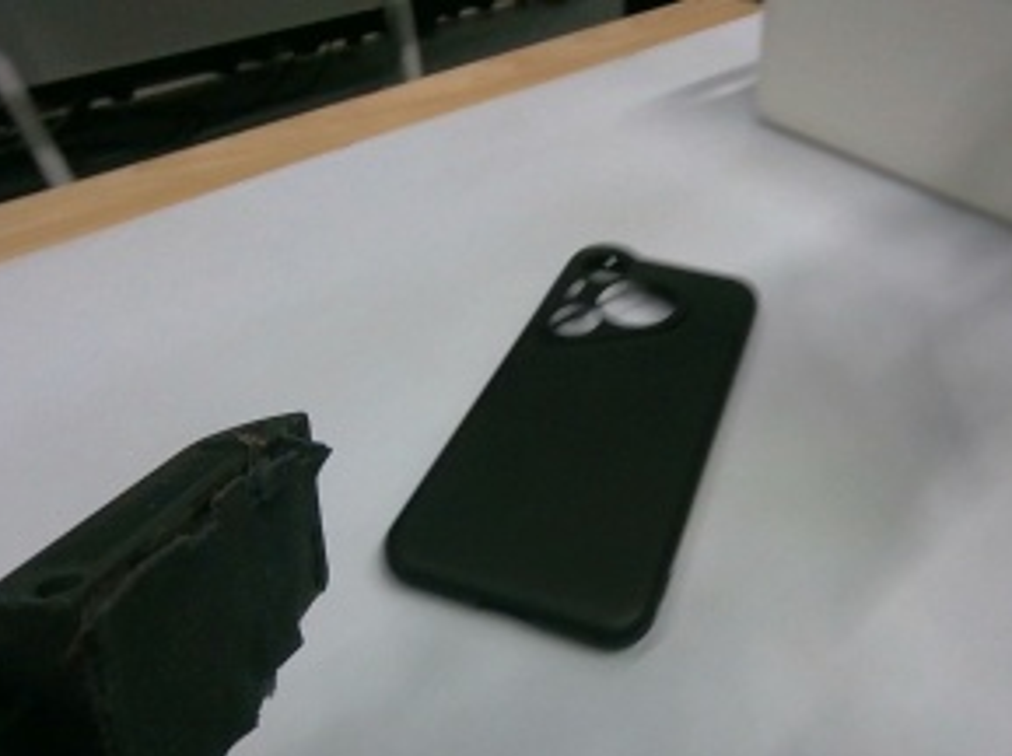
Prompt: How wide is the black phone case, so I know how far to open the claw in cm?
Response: My estimate is 7.4 centimetres.

